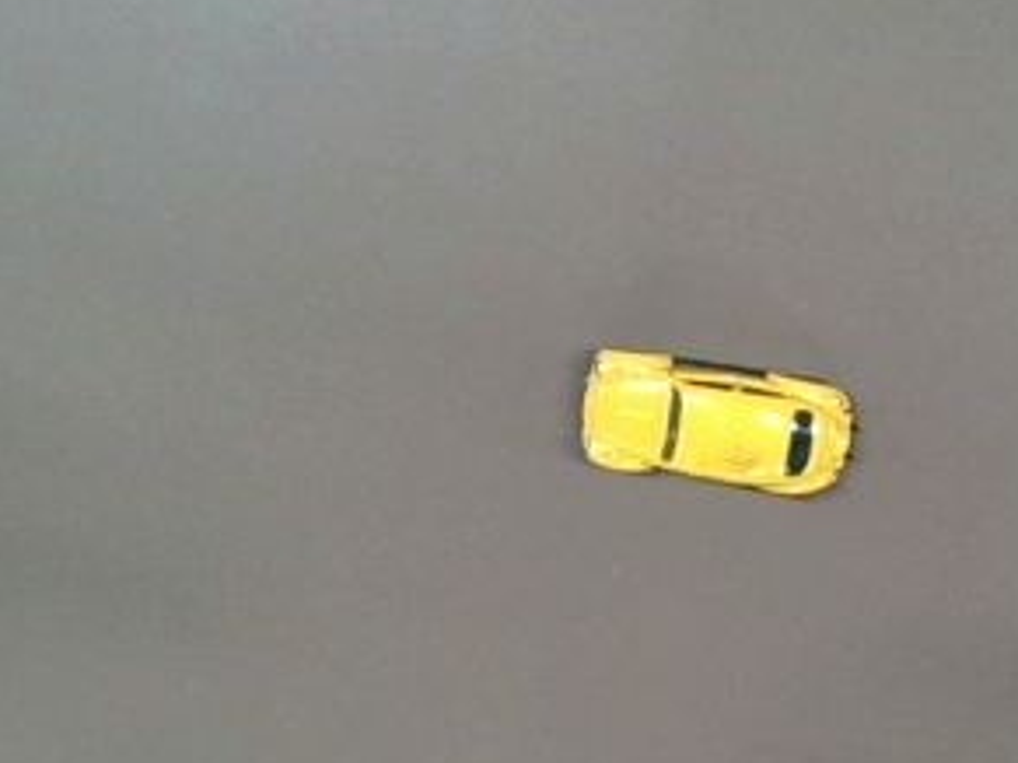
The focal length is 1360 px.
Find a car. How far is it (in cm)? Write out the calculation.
Pixel: (750, 428)
Opposite edges: (586, 404), (853, 442)
Size in the image = √((853 − 586)² + (442 − 404)²) = 270 px
Real size ≈ 10.4 cm
Distance = focal length × real size / size in the image = 1360 × 10.4 / 270 = 52.4 cm
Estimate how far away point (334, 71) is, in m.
0.54
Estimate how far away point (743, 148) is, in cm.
53.1
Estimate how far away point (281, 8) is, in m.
0.54
